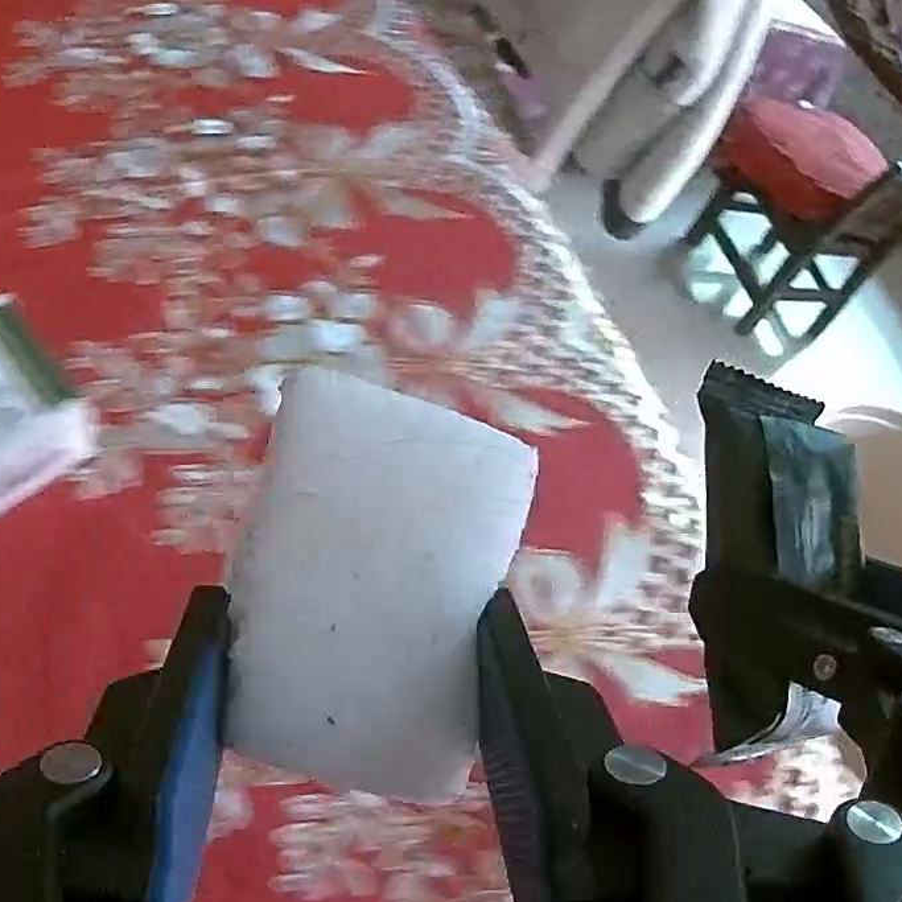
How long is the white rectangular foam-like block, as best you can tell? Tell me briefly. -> Best guess, 5.5 centimetres.
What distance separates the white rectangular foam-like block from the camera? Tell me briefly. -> About 11.1 centimetres.
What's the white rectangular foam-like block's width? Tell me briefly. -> I'd say 3.5 centimetres.
